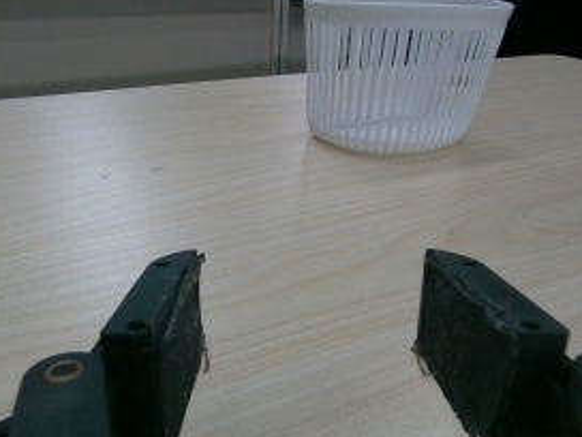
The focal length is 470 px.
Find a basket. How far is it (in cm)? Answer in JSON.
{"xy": [401, 48], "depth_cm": 28.0}
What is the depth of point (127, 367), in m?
0.071
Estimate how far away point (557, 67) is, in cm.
58.6
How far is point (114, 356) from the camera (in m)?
0.070
